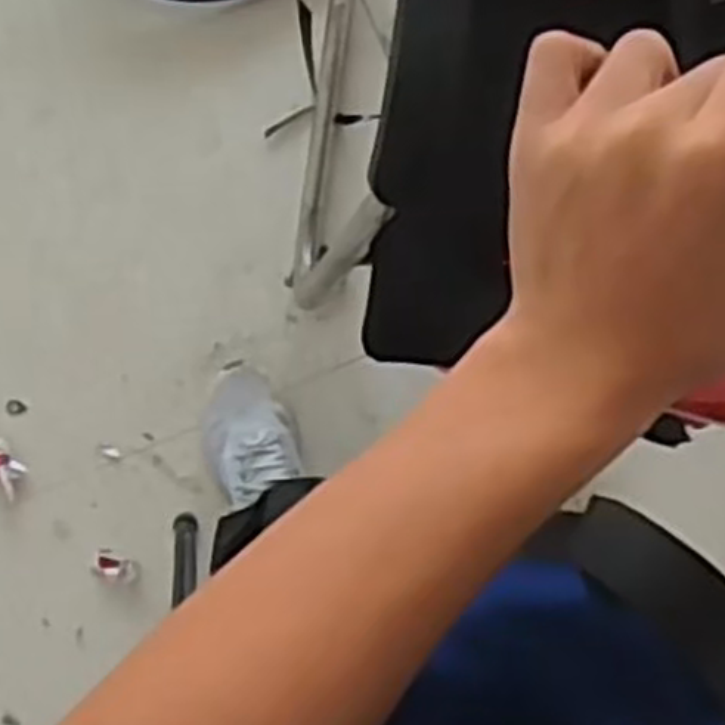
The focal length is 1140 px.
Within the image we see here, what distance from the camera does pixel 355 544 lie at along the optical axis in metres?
0.325

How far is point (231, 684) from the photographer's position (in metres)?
0.307

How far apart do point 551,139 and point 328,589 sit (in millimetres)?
151

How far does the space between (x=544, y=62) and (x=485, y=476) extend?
0.438 feet

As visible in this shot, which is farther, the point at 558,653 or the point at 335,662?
the point at 558,653

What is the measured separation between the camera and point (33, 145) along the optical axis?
4.185 feet

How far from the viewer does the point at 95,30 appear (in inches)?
49.19

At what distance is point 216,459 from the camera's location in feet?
4.258

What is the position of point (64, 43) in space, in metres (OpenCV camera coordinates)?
(-0.343, -0.367, 1.255)

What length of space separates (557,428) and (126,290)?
102.6cm

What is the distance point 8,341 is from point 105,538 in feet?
0.853

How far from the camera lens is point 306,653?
31.3 centimetres

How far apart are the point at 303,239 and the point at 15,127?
36.1cm

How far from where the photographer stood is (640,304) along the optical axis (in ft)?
1.126

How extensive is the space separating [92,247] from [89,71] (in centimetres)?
20.3

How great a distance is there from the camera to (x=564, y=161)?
0.347 meters

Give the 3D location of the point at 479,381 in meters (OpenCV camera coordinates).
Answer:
(0.035, 0.005, 0.360)

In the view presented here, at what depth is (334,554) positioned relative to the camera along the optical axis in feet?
1.062

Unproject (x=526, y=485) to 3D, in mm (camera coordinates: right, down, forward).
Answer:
(46, 35, 343)
